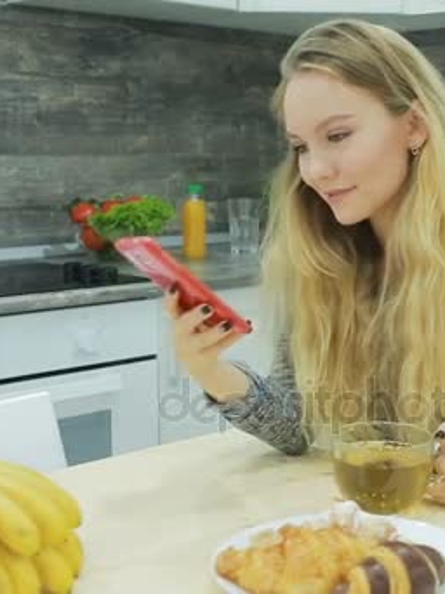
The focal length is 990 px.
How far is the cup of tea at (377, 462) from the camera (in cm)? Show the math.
Edge pixels: (331, 456), (434, 456)
True span ~ 11.1 cm
Span in the image = 434 - 331 = 103 px
Distance = focal length * true span / span in the image = 990 * 11.1 / 103 = 106.7 cm
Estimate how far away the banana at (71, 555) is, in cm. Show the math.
Edge pixels: (70, 530), (78, 576)
True span ~ 4.2 cm
Span in the image = sqrt((78 - 70)**2 + (576 - 530)**2) = 47 px
Distance = focal length * true span / span in the image = 990 * 4.2 / 47 = 88.5 cm
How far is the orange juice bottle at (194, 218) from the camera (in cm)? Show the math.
Edge pixels: (194, 184), (194, 260)
True span ~ 23.0 cm
Span in the image = 260 - 184 = 76 px
Distance = focal length * true span / span in the image = 990 * 23.0 / 76 = 299.6 cm
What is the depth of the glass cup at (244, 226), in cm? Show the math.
Edge pixels: (243, 198), (243, 254)
True span ~ 17.7 cm
Span in the image = 254 - 198 = 56 px
Distance = focal length * true span / span in the image = 990 * 17.7 / 56 = 312.9 cm
